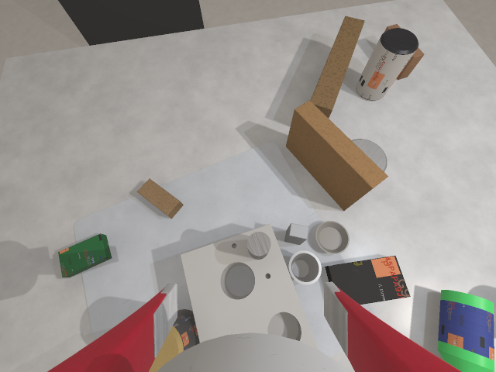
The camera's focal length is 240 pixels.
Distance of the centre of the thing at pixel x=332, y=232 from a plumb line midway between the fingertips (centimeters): 16 centimeters
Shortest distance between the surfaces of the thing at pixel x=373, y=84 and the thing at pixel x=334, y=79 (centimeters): 3 centimeters
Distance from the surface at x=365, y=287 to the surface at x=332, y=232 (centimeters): 10 centimeters
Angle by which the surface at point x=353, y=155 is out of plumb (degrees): 90°
